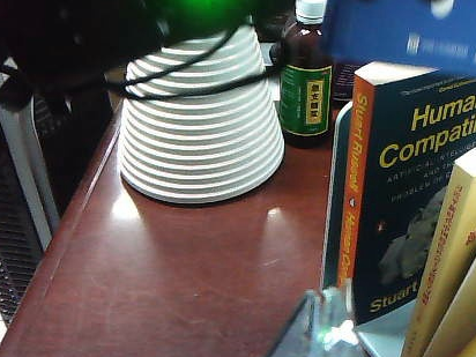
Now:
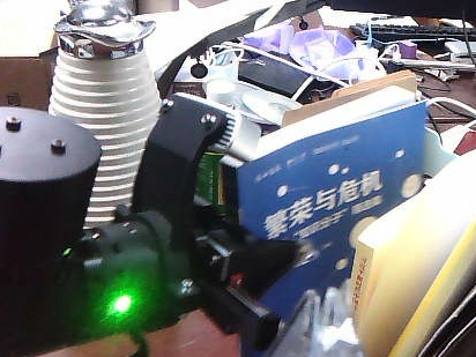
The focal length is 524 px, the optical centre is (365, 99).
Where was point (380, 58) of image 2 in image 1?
out of view
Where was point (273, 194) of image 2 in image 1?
moved
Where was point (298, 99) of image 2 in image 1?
hidden
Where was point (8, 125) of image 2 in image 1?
moved
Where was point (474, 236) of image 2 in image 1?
out of view
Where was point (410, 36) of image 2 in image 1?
out of view
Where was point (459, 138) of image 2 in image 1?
out of view
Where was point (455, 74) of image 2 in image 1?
out of view
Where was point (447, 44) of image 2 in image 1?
out of view
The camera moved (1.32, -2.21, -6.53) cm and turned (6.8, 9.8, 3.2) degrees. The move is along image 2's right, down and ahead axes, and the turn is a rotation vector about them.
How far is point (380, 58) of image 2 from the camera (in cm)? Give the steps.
Match in image 1: out of view, so can't triangulate
Estimated depth ~ 120.5 cm
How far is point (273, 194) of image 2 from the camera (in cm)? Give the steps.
Match in image 1: it moved, so can't triangulate
Estimated depth ~ 33.9 cm
